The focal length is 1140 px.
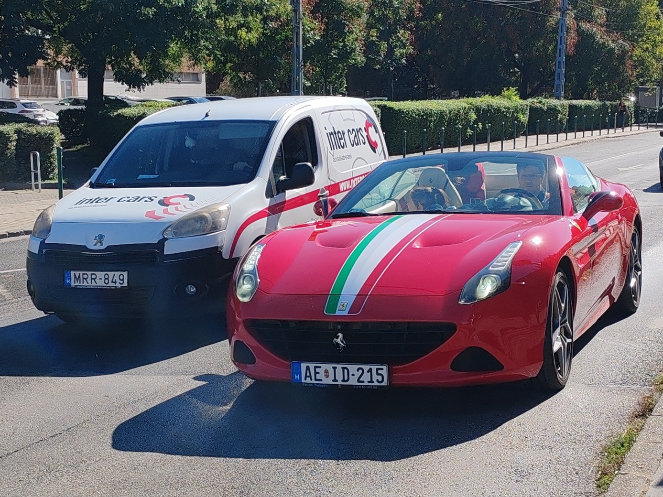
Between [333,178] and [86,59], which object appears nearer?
[333,178]

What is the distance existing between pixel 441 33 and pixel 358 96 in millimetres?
5484

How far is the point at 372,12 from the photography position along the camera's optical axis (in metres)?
52.4

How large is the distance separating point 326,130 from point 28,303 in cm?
330

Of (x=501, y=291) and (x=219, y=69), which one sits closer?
(x=501, y=291)

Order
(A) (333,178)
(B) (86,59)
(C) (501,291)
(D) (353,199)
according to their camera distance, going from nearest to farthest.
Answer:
(C) (501,291)
(D) (353,199)
(A) (333,178)
(B) (86,59)

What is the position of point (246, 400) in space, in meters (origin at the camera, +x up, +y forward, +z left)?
(-0.91, 6.85, 0.51)

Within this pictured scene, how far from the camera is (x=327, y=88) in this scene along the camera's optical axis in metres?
46.1

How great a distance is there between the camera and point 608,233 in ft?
26.6

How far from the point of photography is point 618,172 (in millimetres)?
28184

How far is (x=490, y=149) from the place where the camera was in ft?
147

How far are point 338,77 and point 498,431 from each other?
41158 millimetres

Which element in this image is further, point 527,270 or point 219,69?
point 219,69

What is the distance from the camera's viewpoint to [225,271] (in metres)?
8.83

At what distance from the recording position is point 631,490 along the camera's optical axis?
15.8 feet

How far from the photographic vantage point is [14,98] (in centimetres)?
6105

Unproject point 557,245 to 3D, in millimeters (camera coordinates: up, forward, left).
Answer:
(16, 6788, -1351)

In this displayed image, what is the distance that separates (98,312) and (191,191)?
130cm

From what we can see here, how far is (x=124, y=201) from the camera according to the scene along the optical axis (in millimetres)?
9225

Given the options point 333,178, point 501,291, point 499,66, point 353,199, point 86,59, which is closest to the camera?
point 501,291

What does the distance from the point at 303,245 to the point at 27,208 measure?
49.6 ft

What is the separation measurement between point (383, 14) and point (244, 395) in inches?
1872

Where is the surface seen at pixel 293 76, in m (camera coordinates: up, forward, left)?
(5.13, 34.07, 1.13)
